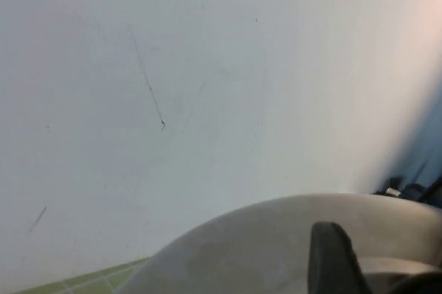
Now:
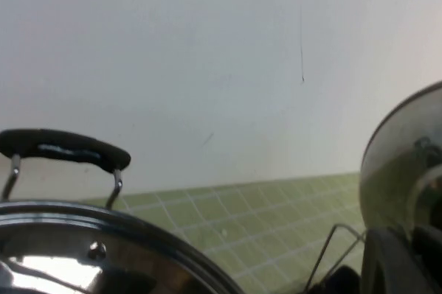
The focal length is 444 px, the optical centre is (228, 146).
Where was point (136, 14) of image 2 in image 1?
out of view
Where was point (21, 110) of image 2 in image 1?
out of view
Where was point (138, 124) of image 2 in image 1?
out of view
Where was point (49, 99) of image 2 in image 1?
out of view
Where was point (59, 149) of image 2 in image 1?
out of view
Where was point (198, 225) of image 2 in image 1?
out of view
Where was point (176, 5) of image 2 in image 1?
out of view
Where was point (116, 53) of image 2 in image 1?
out of view
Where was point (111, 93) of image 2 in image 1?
out of view
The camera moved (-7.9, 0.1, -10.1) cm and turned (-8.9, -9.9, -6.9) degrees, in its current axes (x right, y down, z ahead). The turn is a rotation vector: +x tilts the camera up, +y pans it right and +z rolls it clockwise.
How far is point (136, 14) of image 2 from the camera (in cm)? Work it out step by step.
Same point in image 1: out of view, so can't triangulate
Depth ~ 36.9 cm
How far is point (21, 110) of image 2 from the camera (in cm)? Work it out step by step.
Same point in image 1: out of view, so can't triangulate
Depth ~ 37.0 cm
